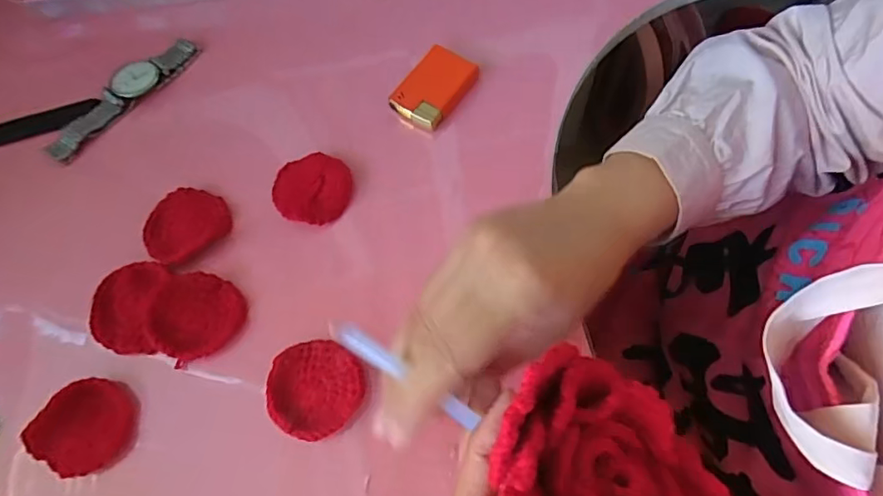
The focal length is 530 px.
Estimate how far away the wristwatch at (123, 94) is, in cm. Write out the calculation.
Opposite edges: (48, 154), (191, 41)
Physical size ~ 12.6 cm
Size in pixels = sqrt((191 - 48)**2 + (154 - 41)**2) = 182 px
Distance from the camera = focal length * physical size / size in pixels = 530 * 12.6 / 182 = 36.7 cm
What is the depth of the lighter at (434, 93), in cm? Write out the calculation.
Opposite edges: (461, 56), (405, 122)
Physical size ~ 5.8 cm
Size in pixels = sqrt((461 - 405)**2 + (122 - 56)**2) = 87 px
Distance from the camera = focal length * physical size / size in pixels = 530 * 5.8 / 87 = 35.3 cm
